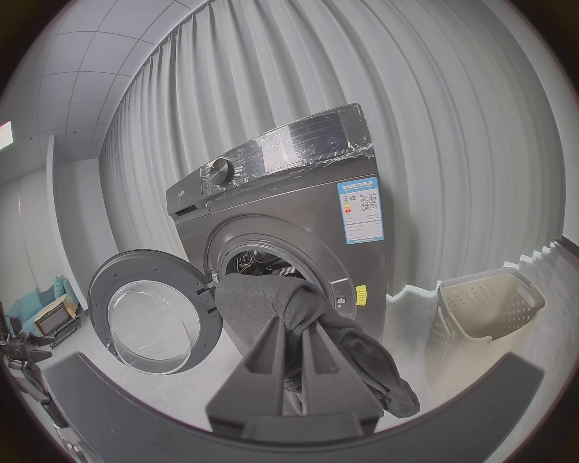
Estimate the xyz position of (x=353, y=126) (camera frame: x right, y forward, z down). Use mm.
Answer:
(97, 204, -162)

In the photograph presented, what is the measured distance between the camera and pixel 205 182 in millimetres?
339

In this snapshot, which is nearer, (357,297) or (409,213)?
(357,297)

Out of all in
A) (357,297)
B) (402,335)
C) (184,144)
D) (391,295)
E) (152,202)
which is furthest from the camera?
(152,202)

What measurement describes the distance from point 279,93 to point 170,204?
0.769 metres

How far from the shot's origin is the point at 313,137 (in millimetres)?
231

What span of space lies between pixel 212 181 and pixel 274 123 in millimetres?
695

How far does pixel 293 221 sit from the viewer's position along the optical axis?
296 millimetres

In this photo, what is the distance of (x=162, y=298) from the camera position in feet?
1.152

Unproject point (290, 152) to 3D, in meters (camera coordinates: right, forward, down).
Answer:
(0.001, 0.249, -0.134)

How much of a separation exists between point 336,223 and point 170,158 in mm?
1425

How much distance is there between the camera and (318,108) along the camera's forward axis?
66.3 centimetres

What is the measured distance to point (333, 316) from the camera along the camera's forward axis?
8.4cm

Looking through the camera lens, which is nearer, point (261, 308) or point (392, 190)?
point (261, 308)

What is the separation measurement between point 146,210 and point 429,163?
7.927 feet

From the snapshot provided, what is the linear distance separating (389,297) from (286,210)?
0.916 m

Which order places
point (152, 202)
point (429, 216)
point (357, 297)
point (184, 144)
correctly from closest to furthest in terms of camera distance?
point (357, 297) < point (429, 216) < point (184, 144) < point (152, 202)

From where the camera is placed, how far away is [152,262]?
0.340 m

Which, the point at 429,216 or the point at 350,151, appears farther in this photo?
the point at 429,216

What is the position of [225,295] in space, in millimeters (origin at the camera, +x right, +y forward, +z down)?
(-47, 104, 47)

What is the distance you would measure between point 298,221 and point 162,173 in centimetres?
146.1

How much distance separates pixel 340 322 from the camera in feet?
0.273

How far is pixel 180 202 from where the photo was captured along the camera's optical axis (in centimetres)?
39.1
